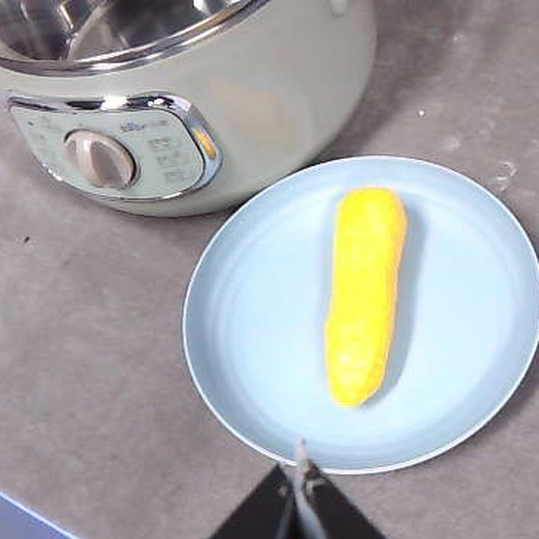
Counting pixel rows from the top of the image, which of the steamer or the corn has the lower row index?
The steamer.
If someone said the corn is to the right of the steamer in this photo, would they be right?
Yes.
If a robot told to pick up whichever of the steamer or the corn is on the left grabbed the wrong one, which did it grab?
The corn.
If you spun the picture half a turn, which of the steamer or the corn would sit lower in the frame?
The steamer.
